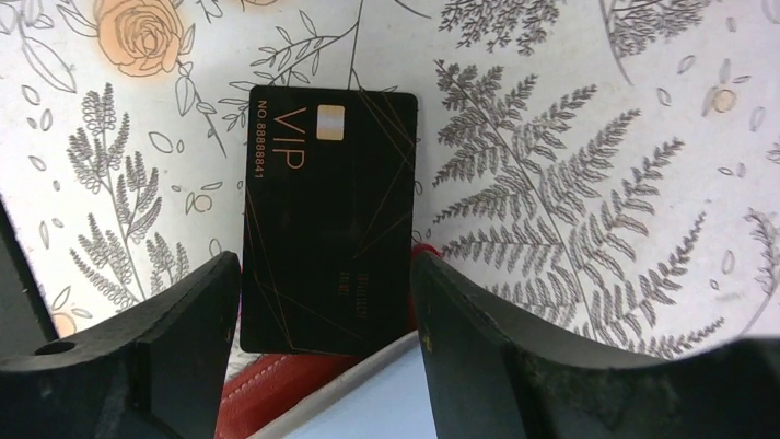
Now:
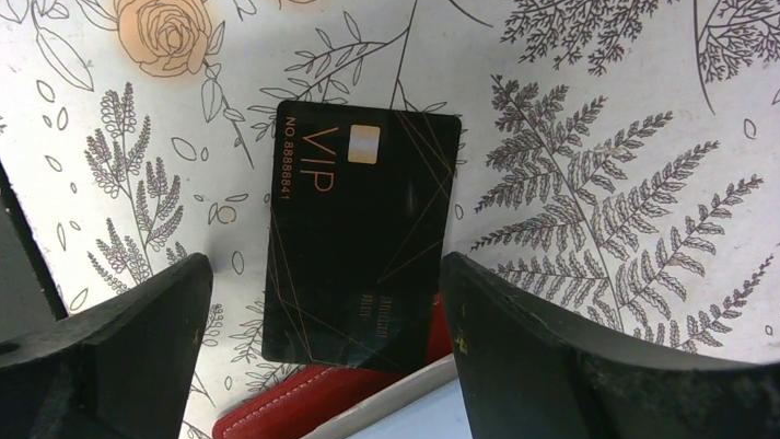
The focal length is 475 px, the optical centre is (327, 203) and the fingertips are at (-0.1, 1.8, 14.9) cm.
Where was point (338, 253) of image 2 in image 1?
[313, 231]
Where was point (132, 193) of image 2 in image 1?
[113, 187]
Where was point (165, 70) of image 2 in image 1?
[142, 70]
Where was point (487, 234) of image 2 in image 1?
[446, 208]
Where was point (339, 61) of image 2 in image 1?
[299, 55]
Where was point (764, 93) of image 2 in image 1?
[669, 65]
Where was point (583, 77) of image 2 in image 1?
[514, 58]
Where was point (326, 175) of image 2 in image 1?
[297, 153]
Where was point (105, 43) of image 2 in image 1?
[86, 48]
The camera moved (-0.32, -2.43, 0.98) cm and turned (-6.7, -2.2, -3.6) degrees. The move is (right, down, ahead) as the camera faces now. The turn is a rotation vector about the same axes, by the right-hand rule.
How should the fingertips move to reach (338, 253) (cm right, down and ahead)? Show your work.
Same point in image 1: (313, 231)
Lens distortion: small
With the camera's turn undone = (313, 231) rotated by (6.7, 2.2, 3.6) degrees = (331, 175)
Disparity in y = 175 - 253 = -78 px
Pixels from centre = 175 - 203 = -28 px
Depth = (focal length × move down - pixels from centre × move ahead) / disparity = (475 × (-2.43) - (-28) × 0.98) / (-78) = (-1154.25 - (-27.44)) / (-78) = -1126.81 / (-78) = 14.4 cm
Right of the camera = (x - centre x) × depth / focal length = (338 - 327) × 14.4 / 475 = 0.3 cm
Down from the camera = (y - centre y) × depth / focal length = (253 - 203) × 14.4 / 475 = 1.5 cm
From the fingertips = (right, down, depth) - fingertips = (0.3, 1.5, 14.4) - (-0.1, 1.8, 14.9) = (0.4, -0.3, -0.5) cm
Between the fingers? yes
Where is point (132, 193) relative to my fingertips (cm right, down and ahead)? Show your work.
Same point in image 1: (113, 187)
Lens distortion: small
With the camera's turn undone = (113, 187) rotated by (6.7, 2.2, 3.6) degrees = (135, 119)
Disparity in y = 119 - 193 = -74 px
Pixels from centre = 119 - 203 = -84 px
Depth = (focal length × move down - pixels from centre × move ahead) / disparity = (475 × (-2.43) - (-84) × 0.98) / (-74) = (-1154.25 - (-82.32)) / (-74) = -1071.93 / (-74) = 14.5 cm
Right of the camera = (x - centre x) × depth / focal length = (132 - 327) × 14.5 / 475 = -6.0 cm
Down from the camera = (y - centre y) × depth / focal length = (193 - 203) × 14.5 / 475 = -0.3 cm
From the fingertips = (right, down, depth) - fingertips = (-6.0, -0.3, 14.5) - (-0.1, 1.8, 14.9) = (-5.9, -2.1, -0.4) cm
Between the fingers? no
